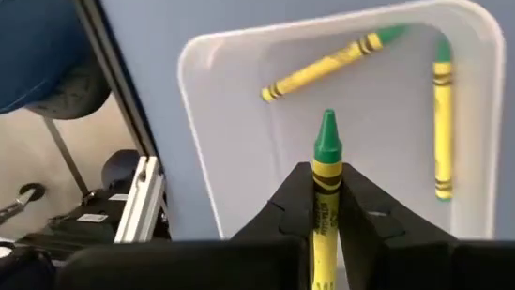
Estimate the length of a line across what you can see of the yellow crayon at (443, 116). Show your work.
Physical span ≈ 8.8 cm
Edge pixels: (443, 38), (443, 199)
Span in the image = 199 − 38 = 161 px
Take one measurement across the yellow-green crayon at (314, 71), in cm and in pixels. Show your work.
Physical span ≈ 9.0 cm
Edge pixels: (263, 97), (405, 26)
Span in the image = √((405 − 263)² + (97 − 26)²) = 159 px
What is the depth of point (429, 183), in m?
0.183
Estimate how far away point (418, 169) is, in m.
0.181
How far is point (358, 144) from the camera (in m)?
0.189
